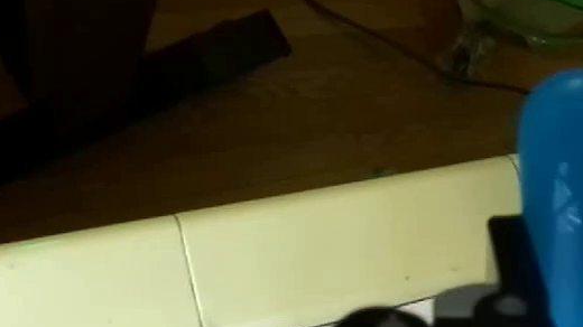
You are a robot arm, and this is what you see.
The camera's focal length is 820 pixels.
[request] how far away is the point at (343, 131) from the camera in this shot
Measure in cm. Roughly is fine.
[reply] Somewhere near 134cm.
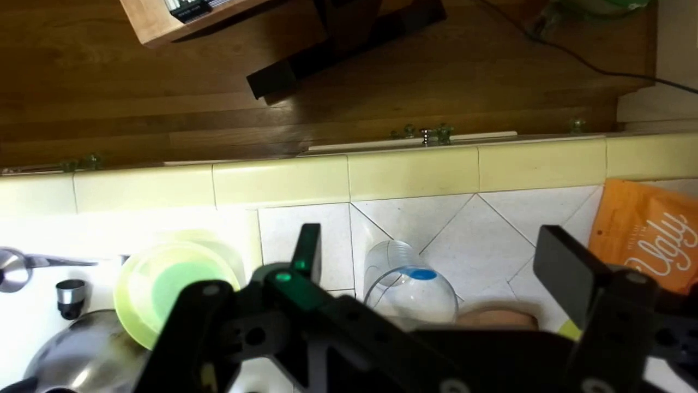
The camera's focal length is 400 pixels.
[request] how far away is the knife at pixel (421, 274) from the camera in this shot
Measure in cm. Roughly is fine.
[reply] Somewhere near 35cm.
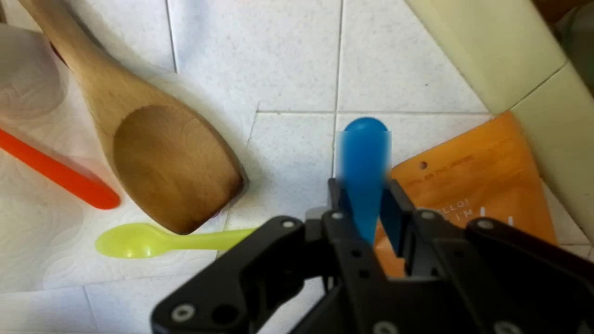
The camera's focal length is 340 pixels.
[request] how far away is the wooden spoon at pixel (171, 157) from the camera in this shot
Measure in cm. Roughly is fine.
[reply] Somewhere near 23cm.
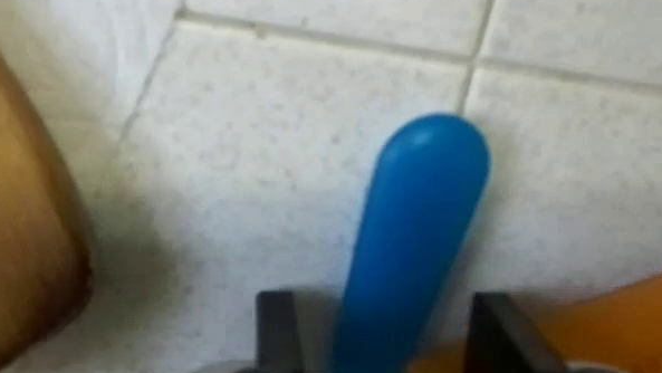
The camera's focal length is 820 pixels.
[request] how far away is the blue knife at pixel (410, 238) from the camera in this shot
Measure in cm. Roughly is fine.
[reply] Somewhere near 16cm.
